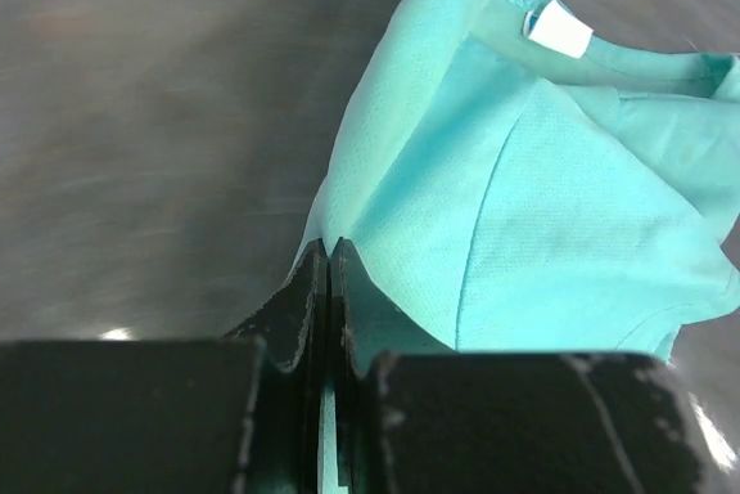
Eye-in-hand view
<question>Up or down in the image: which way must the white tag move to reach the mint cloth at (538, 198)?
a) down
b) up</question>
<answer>a)</answer>
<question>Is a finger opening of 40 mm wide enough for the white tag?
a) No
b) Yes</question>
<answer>b)</answer>
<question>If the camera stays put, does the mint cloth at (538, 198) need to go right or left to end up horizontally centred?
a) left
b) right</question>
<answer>a)</answer>
